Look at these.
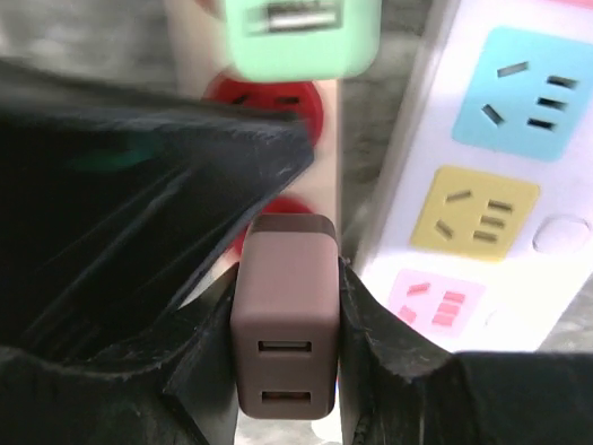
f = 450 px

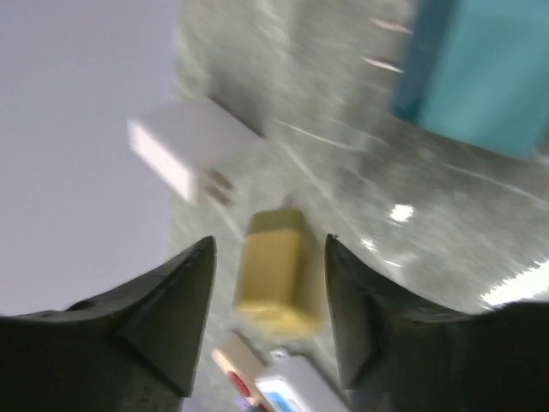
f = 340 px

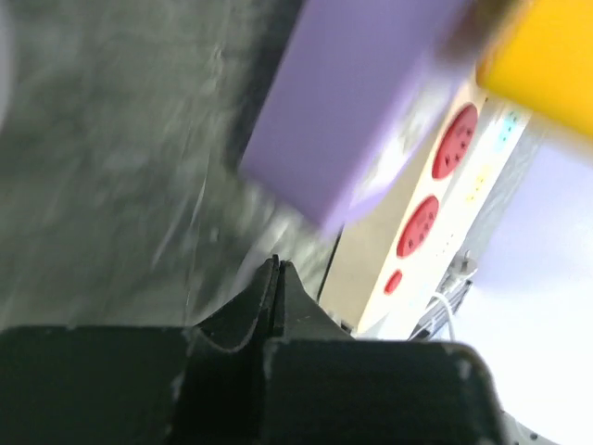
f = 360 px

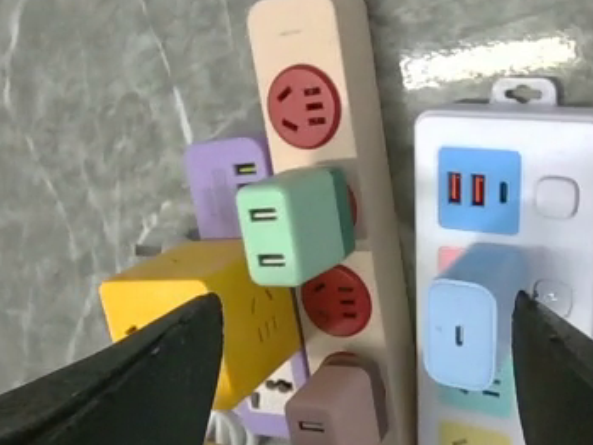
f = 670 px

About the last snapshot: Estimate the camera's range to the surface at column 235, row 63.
Approximately 13.6 inches
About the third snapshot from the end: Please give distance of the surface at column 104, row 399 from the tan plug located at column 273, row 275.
Approximately 2.8 inches
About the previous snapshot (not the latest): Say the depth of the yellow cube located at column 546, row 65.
Approximately 2.3 inches
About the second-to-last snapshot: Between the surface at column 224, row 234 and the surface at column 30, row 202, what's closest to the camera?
The surface at column 30, row 202
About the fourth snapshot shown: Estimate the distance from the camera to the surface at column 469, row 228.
Approximately 10.4 inches
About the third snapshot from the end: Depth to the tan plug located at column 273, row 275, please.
Approximately 5.0 inches
